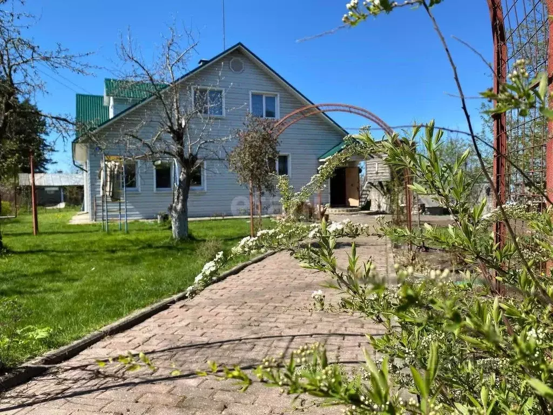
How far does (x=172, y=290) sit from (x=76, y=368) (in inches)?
101

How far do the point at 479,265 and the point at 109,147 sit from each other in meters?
12.5

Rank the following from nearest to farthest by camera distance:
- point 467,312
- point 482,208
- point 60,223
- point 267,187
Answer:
1. point 467,312
2. point 482,208
3. point 267,187
4. point 60,223

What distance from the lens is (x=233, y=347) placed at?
391cm

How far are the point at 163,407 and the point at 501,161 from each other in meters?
3.58

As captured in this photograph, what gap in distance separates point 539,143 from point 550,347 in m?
2.45

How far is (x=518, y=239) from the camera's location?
259 centimetres

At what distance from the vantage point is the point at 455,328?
75 centimetres

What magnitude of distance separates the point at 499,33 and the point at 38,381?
16.4 feet

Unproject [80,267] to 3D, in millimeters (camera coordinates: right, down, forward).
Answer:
(-3869, 1187, 7945)

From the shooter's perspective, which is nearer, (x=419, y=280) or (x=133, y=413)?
(x=419, y=280)

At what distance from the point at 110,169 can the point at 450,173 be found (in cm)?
1383

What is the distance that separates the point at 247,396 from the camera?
9.81 ft

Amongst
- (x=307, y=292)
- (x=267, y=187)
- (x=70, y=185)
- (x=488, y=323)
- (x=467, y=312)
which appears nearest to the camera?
(x=488, y=323)

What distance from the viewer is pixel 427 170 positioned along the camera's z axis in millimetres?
1354

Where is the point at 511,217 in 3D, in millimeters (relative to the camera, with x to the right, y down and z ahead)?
(1210, 52, 2078)

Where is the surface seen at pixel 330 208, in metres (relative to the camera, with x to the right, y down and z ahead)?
(2.77, 0.04, 20.77)

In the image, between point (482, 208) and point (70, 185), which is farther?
point (70, 185)

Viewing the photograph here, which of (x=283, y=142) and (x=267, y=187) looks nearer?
(x=267, y=187)

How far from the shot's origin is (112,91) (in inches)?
715

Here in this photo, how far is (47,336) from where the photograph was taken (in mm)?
3654

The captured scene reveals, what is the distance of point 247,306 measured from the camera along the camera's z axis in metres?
5.39

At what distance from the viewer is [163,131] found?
11188 mm
